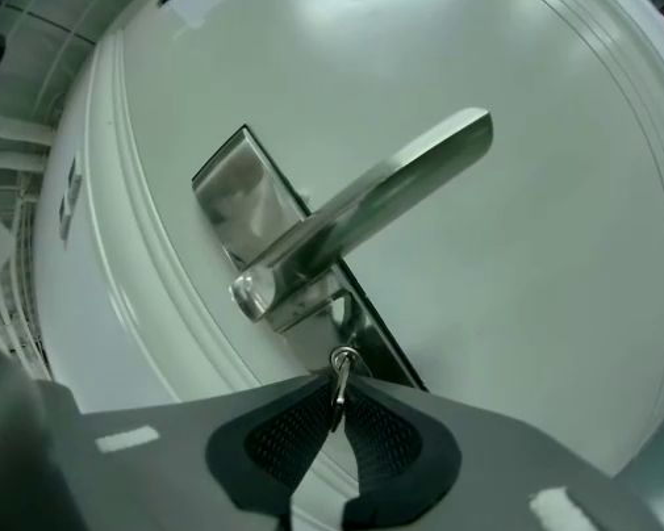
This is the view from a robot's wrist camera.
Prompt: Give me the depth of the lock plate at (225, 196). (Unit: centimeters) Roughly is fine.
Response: around 13 centimeters

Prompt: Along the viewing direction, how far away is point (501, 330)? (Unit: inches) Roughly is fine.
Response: around 4 inches

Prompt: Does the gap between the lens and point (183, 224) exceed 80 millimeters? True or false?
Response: true

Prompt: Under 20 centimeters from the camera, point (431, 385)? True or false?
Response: true

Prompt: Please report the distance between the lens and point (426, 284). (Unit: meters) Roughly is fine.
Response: around 0.12 meters

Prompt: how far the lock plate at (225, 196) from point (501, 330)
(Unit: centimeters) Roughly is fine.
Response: around 22 centimeters

